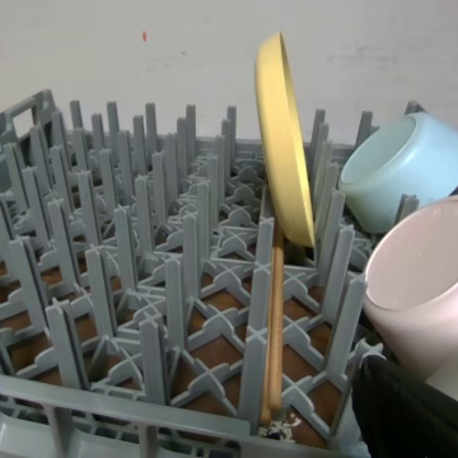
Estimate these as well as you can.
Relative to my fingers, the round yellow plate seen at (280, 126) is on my right.
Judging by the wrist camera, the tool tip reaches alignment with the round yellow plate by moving up.
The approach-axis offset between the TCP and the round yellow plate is 21.1 cm.
